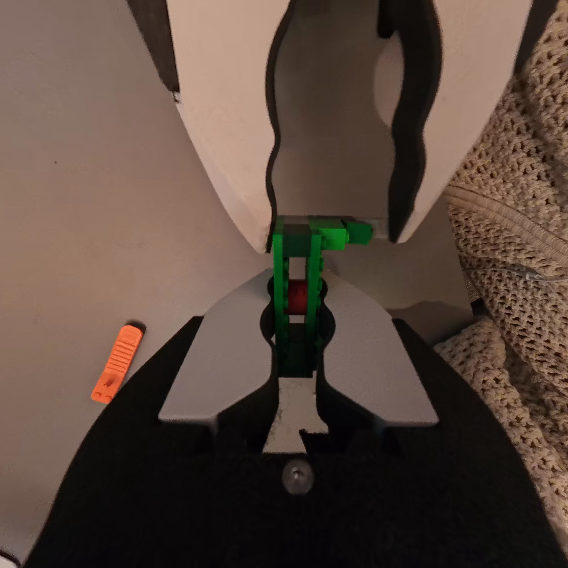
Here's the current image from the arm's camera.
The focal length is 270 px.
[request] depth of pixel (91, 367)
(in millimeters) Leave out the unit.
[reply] 218
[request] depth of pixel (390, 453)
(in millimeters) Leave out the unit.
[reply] 60
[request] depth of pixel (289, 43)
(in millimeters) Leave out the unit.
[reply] 155
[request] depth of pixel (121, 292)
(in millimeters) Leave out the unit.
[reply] 199
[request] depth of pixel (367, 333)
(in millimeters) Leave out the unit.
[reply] 87
